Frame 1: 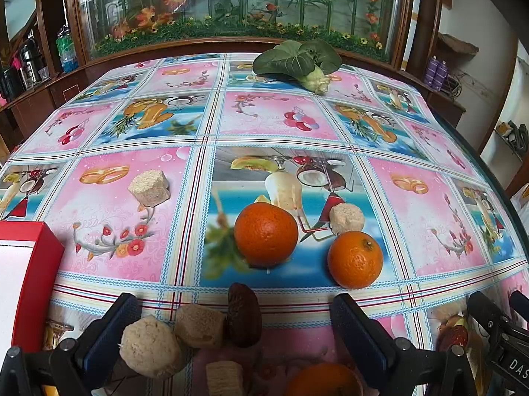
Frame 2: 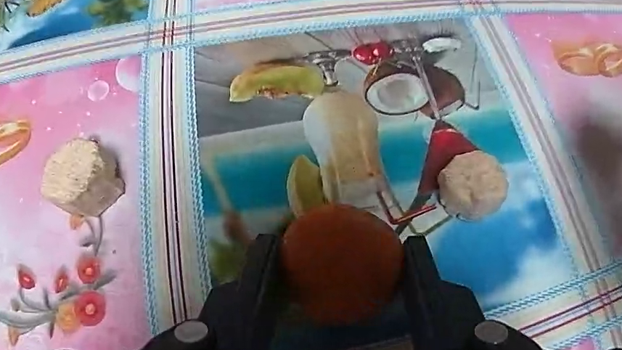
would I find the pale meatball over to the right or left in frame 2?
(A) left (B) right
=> B
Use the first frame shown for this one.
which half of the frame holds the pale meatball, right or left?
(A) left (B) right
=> A
